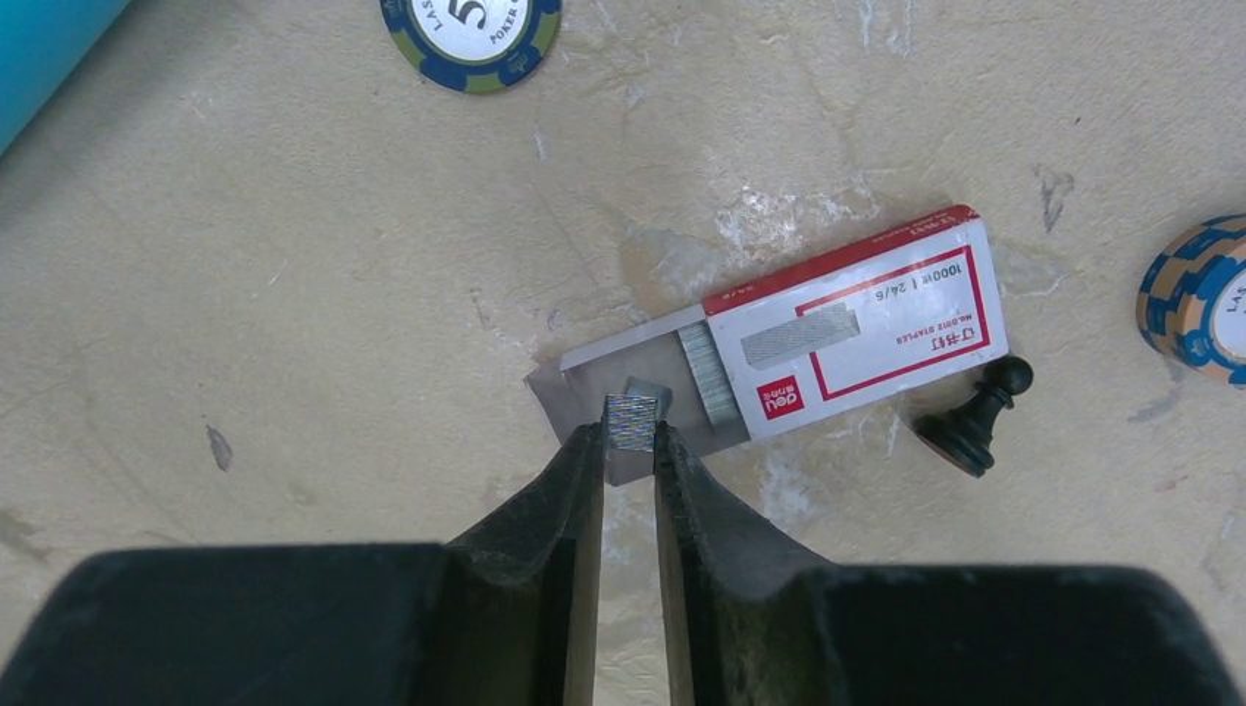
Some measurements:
Tell me the width of the small red-and-white cardboard box at (894, 297) in the real world. No need to be exact. Say it as you would aloud. thirty-nine millimetres
The small red-and-white cardboard box at (894, 297) is how far from the blue tube at (49, 37)? No need to be exact. Say it as you would aloud. one hundred eighty-seven millimetres
how long is the thing, the small red-and-white cardboard box at (894, 297)
No need to be exact. Say it as you would aloud. sixty-seven millimetres
Where along the depth axis is the blue tube, counting from the camera? No need to be exact. Say it as you would aloud. one hundred twenty-six millimetres
Estimate the distance from the camera to the small red-and-white cardboard box at (894, 297). No need to be exact. Say it as you would aloud. one hundred fifty-two millimetres
